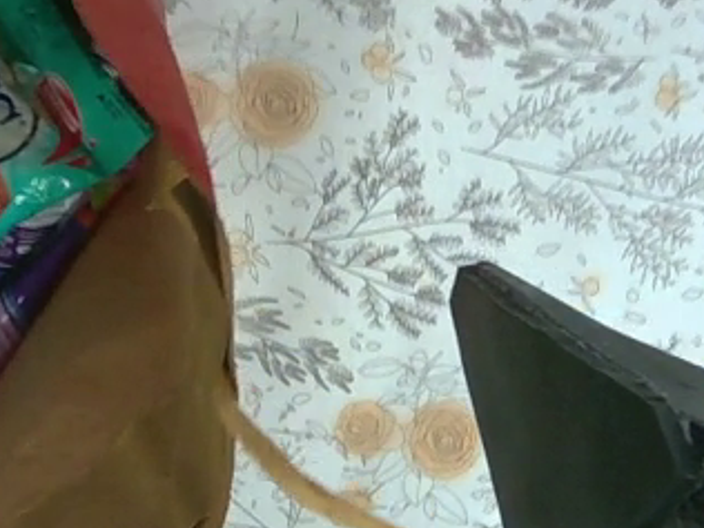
The z-distance from the camera to pixel (54, 468) is 20 cm.
Pixel (598, 462) and pixel (366, 132) differ in depth, and the closer of them is pixel (598, 462).
The depth of pixel (252, 297) is 41 cm.
In this image, the depth of pixel (210, 56) is roughly 38 cm.
The distance between the lens and pixel (359, 502) is 44 cm.
